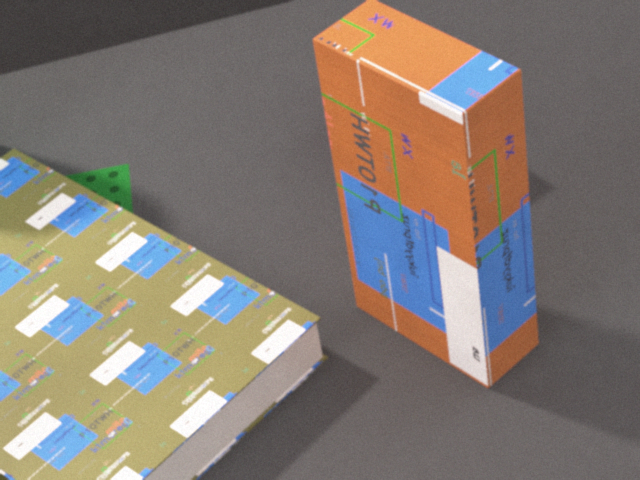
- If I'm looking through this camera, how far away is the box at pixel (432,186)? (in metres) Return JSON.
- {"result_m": 0.750}
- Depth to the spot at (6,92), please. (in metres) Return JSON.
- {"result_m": 1.037}
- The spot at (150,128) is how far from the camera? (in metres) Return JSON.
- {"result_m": 0.994}
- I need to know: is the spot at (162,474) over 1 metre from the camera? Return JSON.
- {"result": false}
